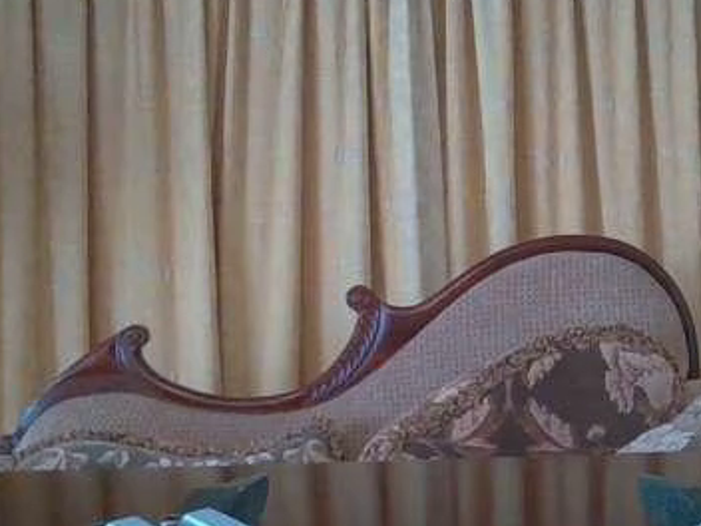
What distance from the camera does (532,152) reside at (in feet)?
8.028

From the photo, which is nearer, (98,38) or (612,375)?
(612,375)

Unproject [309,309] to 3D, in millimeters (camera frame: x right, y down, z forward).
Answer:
(-123, 149, 2461)

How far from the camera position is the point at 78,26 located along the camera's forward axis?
2541mm

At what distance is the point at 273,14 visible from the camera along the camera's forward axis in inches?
98.54

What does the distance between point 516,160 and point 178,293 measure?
1.137 meters

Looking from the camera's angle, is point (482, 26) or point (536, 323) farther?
point (482, 26)

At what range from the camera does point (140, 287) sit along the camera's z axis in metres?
2.510

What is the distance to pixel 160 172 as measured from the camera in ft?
8.239

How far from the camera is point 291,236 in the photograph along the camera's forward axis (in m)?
2.456

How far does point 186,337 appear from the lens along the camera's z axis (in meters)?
2.458

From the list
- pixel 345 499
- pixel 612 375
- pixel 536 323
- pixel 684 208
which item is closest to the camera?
pixel 345 499

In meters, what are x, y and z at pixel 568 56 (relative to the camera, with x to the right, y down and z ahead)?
(0.689, -0.649, 2.447)

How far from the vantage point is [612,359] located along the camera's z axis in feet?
5.171

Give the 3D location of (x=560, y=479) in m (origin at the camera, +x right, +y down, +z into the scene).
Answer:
(0.168, 0.173, 0.601)

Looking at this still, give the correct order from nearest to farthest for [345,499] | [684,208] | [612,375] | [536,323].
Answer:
[345,499], [612,375], [536,323], [684,208]

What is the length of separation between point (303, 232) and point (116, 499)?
187.2 centimetres

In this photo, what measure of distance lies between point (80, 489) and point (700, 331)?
2.146 metres

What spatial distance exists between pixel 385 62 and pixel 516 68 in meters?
0.413

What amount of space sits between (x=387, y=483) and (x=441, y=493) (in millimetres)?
51

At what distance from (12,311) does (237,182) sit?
81.3 centimetres

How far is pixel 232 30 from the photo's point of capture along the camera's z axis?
8.232ft

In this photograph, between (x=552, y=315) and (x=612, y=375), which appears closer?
(x=612, y=375)
